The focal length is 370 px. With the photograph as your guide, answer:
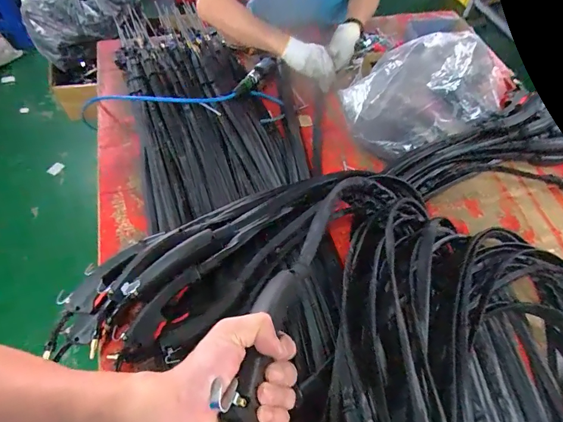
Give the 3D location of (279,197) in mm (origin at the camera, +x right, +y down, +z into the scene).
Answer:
(-3, -27, 719)

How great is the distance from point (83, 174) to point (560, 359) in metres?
1.915

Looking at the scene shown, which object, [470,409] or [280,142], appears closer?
[470,409]

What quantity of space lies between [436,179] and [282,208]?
40.7 cm

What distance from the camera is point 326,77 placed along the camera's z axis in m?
1.004

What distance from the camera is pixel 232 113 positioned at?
2.907ft

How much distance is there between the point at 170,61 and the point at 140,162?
0.923 feet

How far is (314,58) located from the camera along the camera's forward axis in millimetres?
975

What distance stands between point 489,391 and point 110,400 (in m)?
0.609

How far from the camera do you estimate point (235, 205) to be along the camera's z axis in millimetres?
728

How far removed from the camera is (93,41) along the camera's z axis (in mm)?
1168

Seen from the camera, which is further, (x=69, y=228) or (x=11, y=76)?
(x=11, y=76)

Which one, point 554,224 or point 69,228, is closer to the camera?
point 554,224

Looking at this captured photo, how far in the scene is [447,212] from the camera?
847 millimetres

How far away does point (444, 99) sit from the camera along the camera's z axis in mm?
884

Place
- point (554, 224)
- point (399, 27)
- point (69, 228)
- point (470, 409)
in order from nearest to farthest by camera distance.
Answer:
point (470, 409) < point (554, 224) < point (399, 27) < point (69, 228)

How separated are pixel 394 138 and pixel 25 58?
2.260m

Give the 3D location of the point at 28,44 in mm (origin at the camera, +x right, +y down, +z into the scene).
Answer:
(-1457, -962, 2144)

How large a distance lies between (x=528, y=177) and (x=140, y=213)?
0.934m

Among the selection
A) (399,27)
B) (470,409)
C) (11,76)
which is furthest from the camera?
(11,76)

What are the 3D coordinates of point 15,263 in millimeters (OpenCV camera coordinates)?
(-1378, 272, 1922)

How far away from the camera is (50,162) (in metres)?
1.876

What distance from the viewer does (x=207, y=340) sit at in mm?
302
